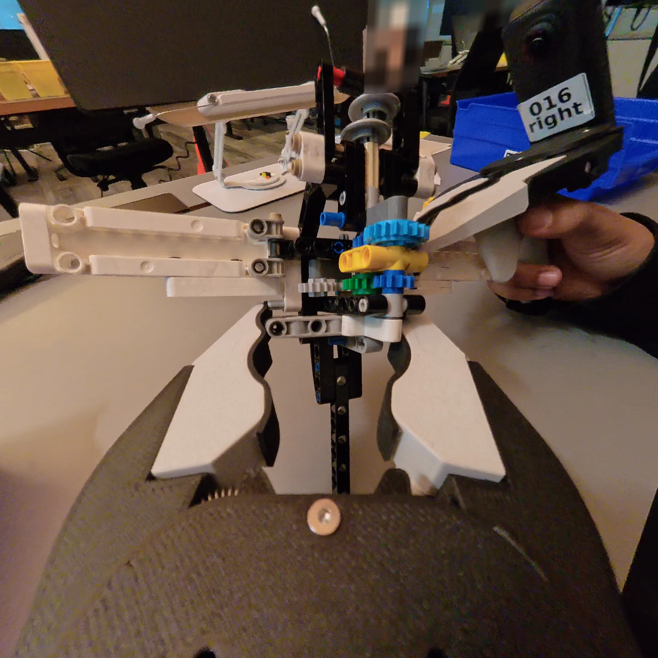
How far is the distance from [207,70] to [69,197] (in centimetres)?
311.9

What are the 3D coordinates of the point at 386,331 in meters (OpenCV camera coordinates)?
(0.021, 0.001, 0.099)

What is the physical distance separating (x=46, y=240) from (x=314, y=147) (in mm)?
97

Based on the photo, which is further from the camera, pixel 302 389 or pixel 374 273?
pixel 302 389

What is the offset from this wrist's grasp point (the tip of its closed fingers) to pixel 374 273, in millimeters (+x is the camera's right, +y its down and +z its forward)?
(17, -6, -51)

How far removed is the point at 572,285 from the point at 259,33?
46.6cm

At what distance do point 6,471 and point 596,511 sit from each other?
0.354 metres

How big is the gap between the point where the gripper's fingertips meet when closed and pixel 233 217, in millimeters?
352

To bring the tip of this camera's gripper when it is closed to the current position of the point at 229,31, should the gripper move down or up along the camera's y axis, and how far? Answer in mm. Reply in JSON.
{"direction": "up", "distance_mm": 349}

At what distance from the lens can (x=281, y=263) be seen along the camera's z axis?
0.384 ft

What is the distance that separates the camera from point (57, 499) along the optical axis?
0.537 ft

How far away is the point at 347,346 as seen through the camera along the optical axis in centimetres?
12.2

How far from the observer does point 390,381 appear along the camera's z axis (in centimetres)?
8.7

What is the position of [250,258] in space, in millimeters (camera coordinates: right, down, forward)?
(-35, -31, 121)

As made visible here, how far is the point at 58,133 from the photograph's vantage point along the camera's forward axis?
4.260 ft

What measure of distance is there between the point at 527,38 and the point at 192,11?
364 millimetres

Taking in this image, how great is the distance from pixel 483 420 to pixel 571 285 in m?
0.209

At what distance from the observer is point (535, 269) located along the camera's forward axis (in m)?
0.194

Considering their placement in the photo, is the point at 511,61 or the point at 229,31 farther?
the point at 229,31

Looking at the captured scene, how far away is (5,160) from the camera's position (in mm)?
2930

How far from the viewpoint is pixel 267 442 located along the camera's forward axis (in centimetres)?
7.3

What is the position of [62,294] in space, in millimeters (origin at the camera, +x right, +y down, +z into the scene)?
(-294, -38, 305)

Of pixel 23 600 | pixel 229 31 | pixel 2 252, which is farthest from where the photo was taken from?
pixel 229 31

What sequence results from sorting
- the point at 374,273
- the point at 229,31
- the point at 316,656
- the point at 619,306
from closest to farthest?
the point at 316,656
the point at 374,273
the point at 619,306
the point at 229,31

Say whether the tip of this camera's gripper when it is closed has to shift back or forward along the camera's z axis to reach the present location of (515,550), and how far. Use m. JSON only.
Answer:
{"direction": "back", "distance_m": 0.106}

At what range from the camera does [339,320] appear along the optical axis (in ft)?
0.382
